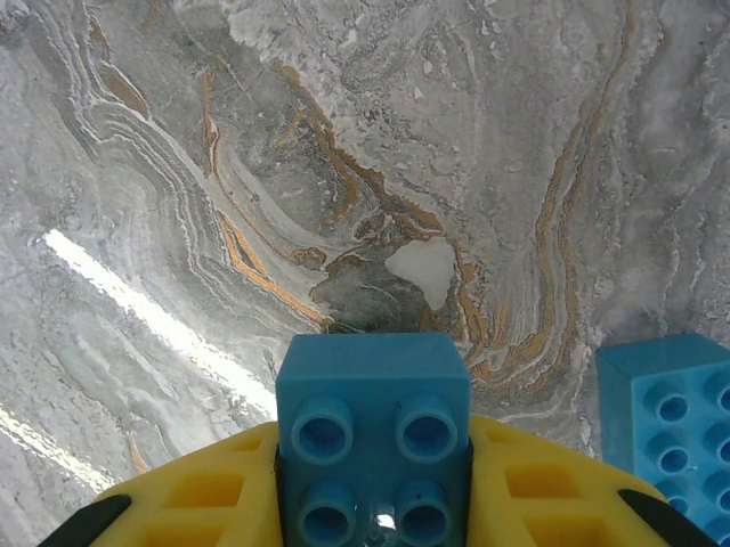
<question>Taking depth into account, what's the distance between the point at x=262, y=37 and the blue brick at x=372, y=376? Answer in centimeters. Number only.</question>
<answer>9.2</answer>
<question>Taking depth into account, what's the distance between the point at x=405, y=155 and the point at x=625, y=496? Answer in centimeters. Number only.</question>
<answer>9.1</answer>
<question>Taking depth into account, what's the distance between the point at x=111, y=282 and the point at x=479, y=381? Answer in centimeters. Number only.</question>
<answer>11.4</answer>
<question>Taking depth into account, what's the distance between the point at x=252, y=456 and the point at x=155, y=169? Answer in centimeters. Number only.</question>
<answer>8.4</answer>
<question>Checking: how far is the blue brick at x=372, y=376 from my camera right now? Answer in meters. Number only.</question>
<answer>0.071</answer>
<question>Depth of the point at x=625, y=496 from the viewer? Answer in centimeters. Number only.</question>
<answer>6.0</answer>
